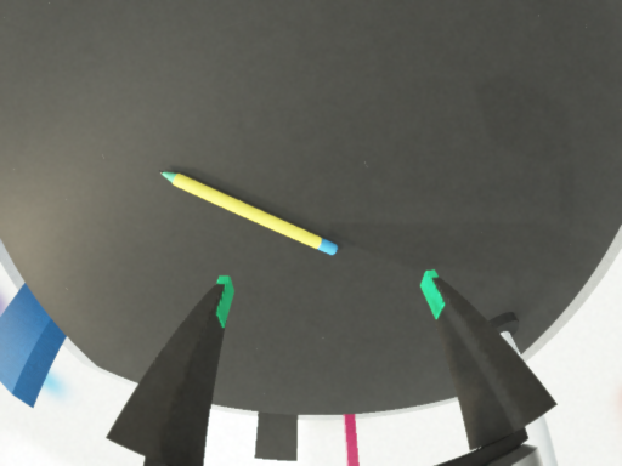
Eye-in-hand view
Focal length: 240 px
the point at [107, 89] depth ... 107 millimetres
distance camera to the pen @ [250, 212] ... 160 millimetres
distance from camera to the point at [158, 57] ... 103 millimetres
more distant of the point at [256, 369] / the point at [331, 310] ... The point at [256, 369]
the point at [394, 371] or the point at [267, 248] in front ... The point at [267, 248]
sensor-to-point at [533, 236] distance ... 184 millimetres
